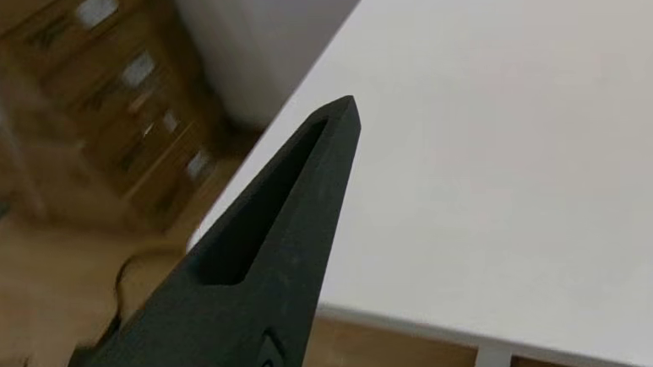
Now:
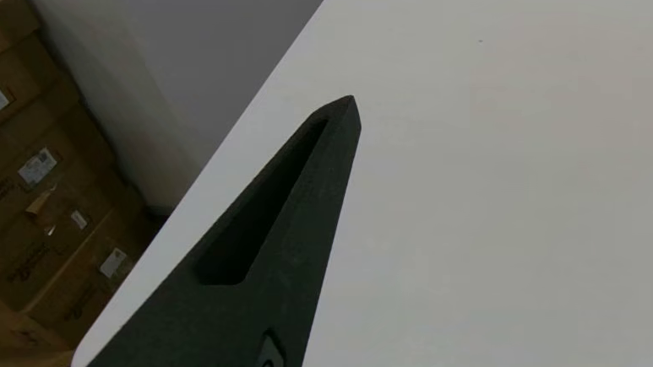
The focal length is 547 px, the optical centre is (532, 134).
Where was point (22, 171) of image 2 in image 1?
[125, 73]
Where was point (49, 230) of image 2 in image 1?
[145, 129]
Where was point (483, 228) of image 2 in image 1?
[548, 173]
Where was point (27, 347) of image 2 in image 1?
[126, 228]
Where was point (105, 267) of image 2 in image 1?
[191, 166]
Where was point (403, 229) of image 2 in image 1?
[473, 166]
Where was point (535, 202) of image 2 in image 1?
[599, 153]
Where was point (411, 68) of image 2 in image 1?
[489, 10]
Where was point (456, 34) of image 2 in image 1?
out of view
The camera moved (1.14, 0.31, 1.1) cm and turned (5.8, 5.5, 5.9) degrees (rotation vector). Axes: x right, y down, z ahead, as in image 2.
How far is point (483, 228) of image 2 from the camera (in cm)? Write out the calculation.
In image 1: (548, 173)
Lens distortion: small
With the camera's turn undone = (548, 173) rotated by (-5.8, -5.5, -5.9) degrees = (502, 230)
Disparity in x = 502 - 483 = 19 px
Pixels from centre = 502 - 532 = -30 px
Depth = (focal length × move right - pixels from centre × move ahead) / disparity = (547 × 1.14 - (-30) × 1.1) / 19 = (623.58 - (-33)) / 19 = 656.58 / 19 = 34.6 cm
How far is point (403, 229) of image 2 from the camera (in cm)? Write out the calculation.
In image 1: (473, 166)
Lens distortion: small
With the camera's turn undone = (473, 166) rotated by (-5.8, -5.5, -5.9) degrees = (425, 232)
Disparity in x = 425 - 403 = 22 px
Pixels from centre = 425 - 532 = -107 px
Depth = (focal length × move right - pixels from centre × move ahead) / disparity = (547 × 1.14 - (-107) × 1.1) / 22 = (623.58 - (-117.7)) / 22 = 741.28 / 22 = 33.7 cm
